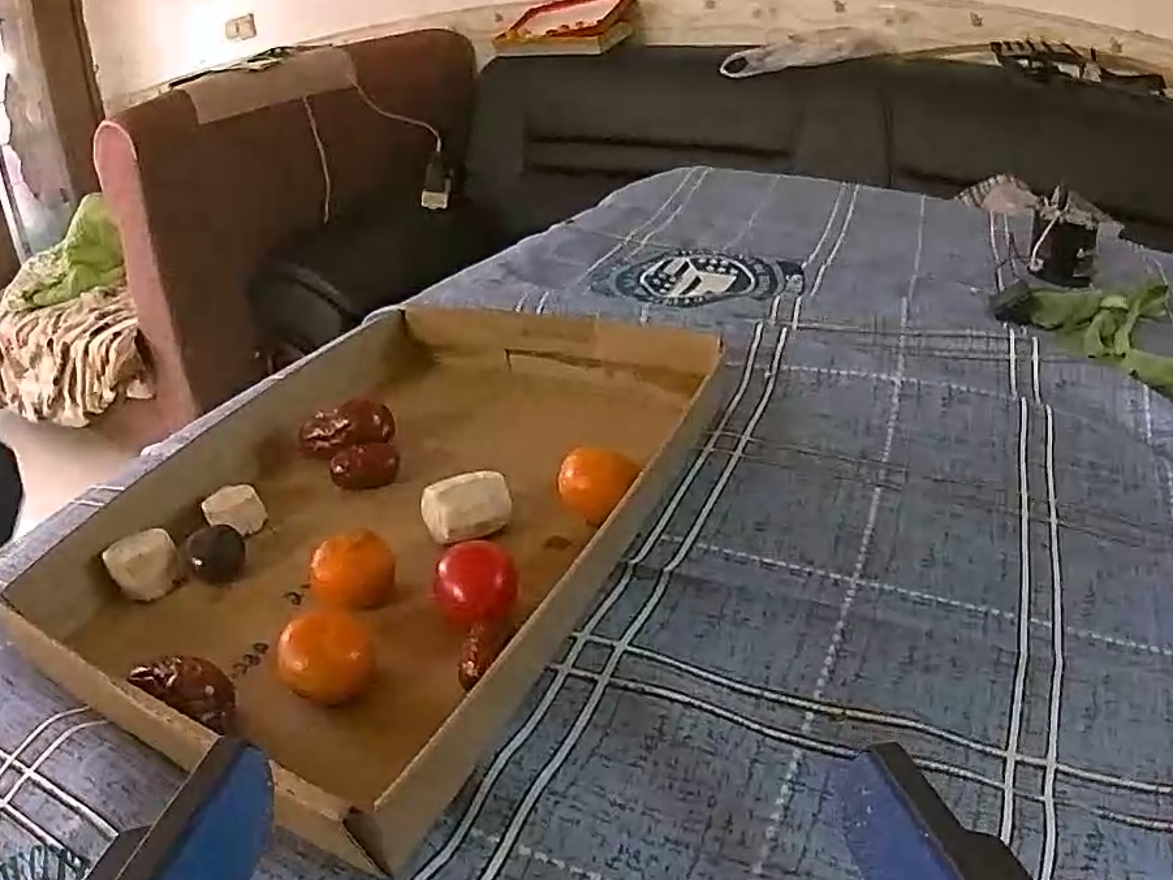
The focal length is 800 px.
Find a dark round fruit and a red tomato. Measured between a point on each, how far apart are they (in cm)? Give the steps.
Dark round fruit: pixel (216, 553), depth ≈ 30.7 cm
Red tomato: pixel (477, 577), depth ≈ 27.0 cm
Difference across the image ≈ 11.2 cm
Depth difference = 30.7 - 27.0 = 3.7 cm
Straight-line distance = √(difference across the image² + depth difference²) = √(11.2² + 3.7²) = 11.8 cm
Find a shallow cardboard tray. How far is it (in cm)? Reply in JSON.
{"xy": [484, 389], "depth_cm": 43.3}
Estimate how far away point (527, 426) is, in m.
0.396
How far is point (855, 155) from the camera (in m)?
1.264
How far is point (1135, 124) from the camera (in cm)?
98.1
